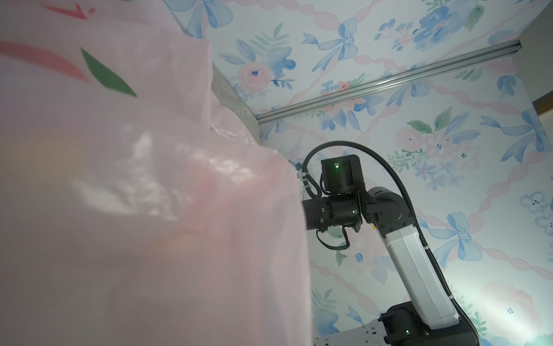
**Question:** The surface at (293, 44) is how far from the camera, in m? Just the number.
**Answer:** 0.573

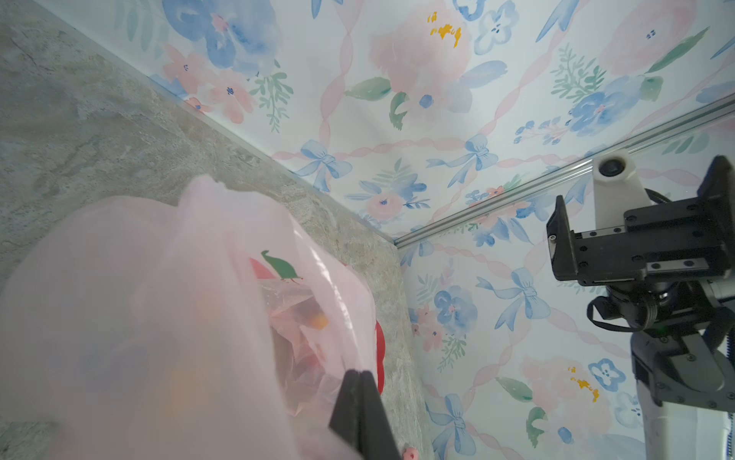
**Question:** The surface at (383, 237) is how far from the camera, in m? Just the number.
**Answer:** 0.963

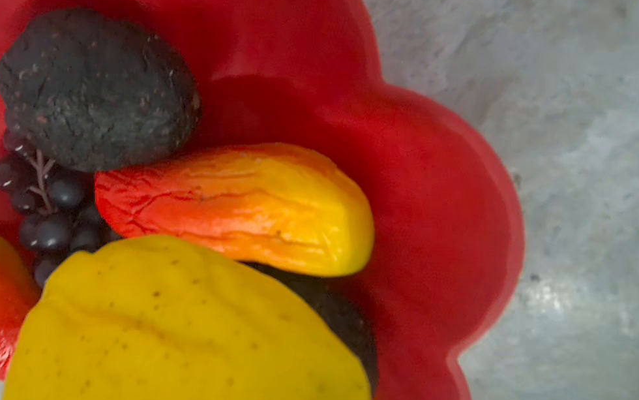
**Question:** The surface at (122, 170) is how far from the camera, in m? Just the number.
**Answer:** 0.174

